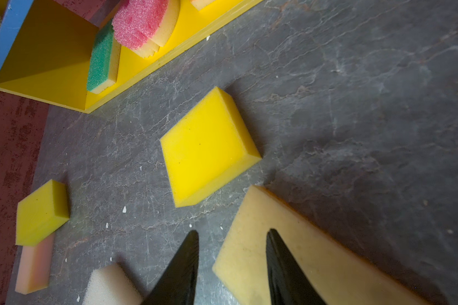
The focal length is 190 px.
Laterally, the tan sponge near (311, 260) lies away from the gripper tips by 4.8cm right.
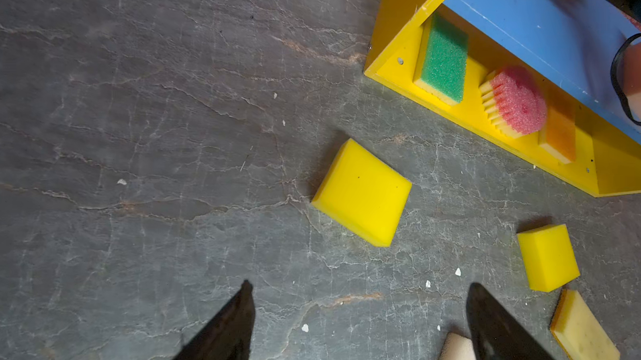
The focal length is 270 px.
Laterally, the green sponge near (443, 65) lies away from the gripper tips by 11.7cm right.
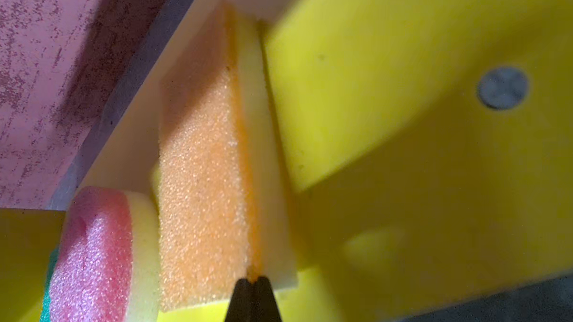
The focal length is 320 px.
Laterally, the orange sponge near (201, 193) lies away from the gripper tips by 1.7cm left.
